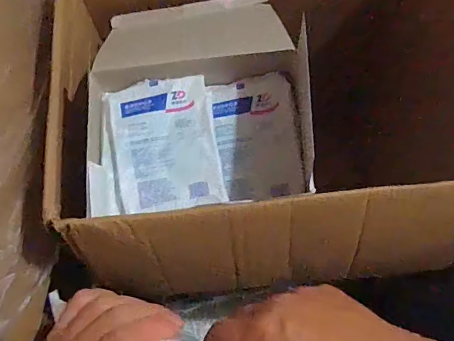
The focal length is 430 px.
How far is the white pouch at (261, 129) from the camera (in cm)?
56.7
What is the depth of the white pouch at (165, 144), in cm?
54.7
